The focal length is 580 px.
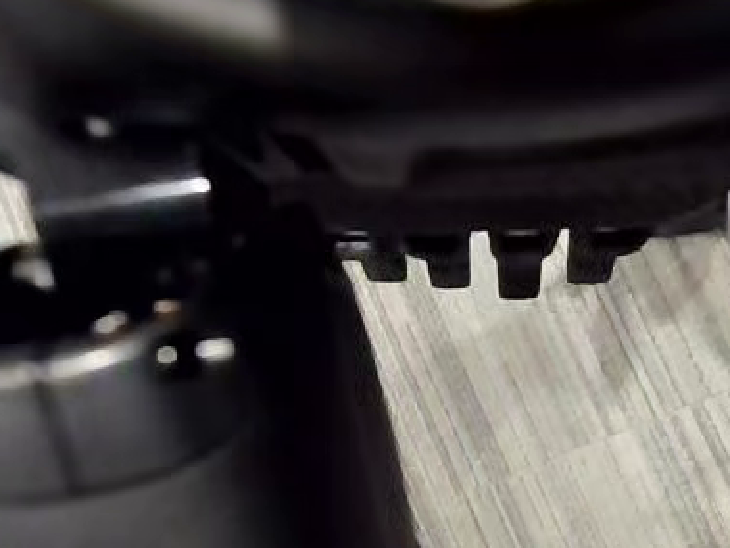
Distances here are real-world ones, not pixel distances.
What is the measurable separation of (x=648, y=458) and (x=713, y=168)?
0.615 metres

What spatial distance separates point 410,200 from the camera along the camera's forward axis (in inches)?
2.68

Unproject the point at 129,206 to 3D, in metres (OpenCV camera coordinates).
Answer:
(-0.019, -0.005, 0.051)

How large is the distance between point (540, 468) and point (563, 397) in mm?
83

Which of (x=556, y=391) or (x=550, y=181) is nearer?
(x=550, y=181)

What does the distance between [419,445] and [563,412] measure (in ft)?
0.550

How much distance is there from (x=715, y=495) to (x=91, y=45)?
2.228ft

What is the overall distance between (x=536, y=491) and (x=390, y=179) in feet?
2.065

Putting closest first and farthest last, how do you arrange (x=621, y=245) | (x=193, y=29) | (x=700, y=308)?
1. (x=193, y=29)
2. (x=621, y=245)
3. (x=700, y=308)

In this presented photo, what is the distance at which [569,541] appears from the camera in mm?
593

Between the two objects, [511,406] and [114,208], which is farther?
[511,406]

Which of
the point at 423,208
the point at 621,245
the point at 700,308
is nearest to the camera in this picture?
the point at 423,208

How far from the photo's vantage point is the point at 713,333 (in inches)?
22.21

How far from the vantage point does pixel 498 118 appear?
0.051 m

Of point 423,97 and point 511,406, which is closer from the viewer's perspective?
point 423,97

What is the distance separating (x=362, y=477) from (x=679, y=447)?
2.042 ft

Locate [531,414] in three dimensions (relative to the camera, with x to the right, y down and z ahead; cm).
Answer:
(18.3, 15.5, 61.4)

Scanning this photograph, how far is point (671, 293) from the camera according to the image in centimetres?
58.2

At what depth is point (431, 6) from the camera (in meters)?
0.045

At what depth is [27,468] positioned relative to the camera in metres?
0.046

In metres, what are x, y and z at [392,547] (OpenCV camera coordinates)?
(0.003, 0.033, 0.067)

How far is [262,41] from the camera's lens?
0.152 feet

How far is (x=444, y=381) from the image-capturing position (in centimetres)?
64.6
